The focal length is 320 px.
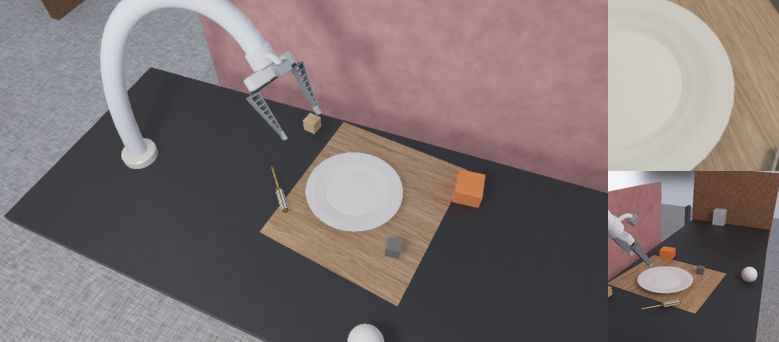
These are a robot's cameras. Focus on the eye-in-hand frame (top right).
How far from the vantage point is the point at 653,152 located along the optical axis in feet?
0.922

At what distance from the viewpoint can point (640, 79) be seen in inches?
12.69

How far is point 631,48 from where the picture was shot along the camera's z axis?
1.117 feet

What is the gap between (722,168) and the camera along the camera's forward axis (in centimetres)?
29.3
